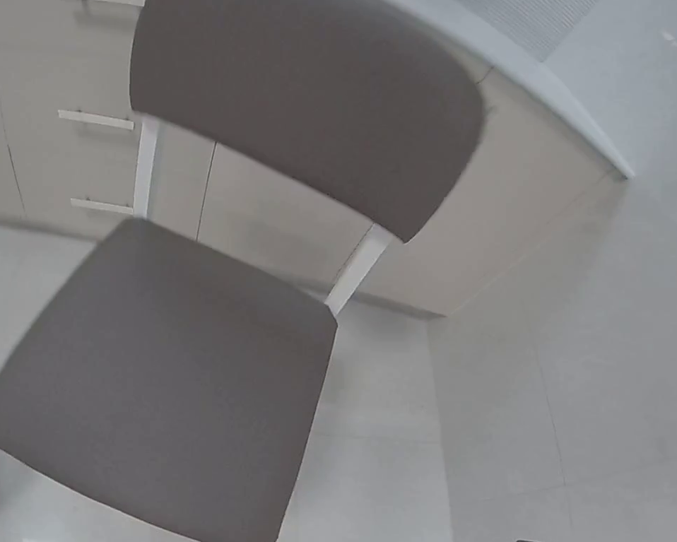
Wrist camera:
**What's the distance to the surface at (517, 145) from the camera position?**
Roughly 68.0 cm

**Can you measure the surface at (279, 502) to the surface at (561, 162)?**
Roughly 80.0 cm

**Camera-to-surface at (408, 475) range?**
Roughly 90.5 cm

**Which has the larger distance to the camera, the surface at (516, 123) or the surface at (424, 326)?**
The surface at (424, 326)

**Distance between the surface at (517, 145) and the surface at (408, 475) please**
Roughly 86.1 cm

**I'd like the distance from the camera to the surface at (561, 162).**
Roughly 69.8 cm

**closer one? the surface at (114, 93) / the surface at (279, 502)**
The surface at (279, 502)

